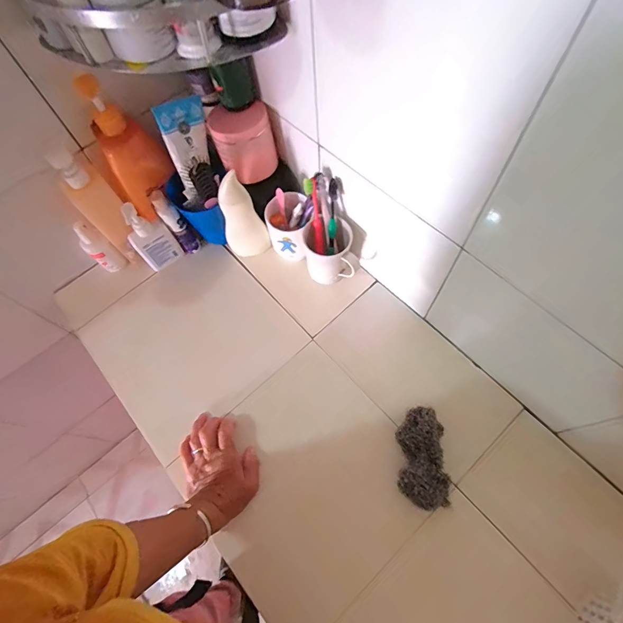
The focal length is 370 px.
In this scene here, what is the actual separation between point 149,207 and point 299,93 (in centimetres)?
29.6

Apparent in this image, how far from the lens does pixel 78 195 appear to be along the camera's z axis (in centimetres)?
54.3

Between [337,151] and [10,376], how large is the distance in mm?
743

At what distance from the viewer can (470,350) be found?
56.7cm

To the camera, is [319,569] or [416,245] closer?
[319,569]

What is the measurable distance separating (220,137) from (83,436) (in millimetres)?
1064

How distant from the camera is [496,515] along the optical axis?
52.0cm

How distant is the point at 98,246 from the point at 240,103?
33.3 centimetres

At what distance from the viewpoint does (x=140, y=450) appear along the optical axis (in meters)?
1.256

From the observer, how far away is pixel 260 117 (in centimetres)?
54.1

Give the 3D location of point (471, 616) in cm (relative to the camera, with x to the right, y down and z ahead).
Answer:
(20.9, 39.9, 48.7)

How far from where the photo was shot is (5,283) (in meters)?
0.592

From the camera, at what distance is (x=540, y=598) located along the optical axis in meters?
0.474

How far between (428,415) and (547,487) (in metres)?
0.189

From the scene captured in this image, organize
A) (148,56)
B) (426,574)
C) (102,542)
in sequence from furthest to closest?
1. (426,574)
2. (148,56)
3. (102,542)

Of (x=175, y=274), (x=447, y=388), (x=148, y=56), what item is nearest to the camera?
(x=148, y=56)

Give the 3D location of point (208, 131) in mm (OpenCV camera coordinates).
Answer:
(-153, -267, 553)

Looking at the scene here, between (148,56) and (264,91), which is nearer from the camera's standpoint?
(148,56)

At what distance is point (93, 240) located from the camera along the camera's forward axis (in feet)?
2.071

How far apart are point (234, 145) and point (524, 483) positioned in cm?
64.1

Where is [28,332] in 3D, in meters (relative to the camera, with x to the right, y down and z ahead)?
(-0.516, 0.039, 0.680)

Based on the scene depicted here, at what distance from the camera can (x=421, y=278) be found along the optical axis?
61.0 cm
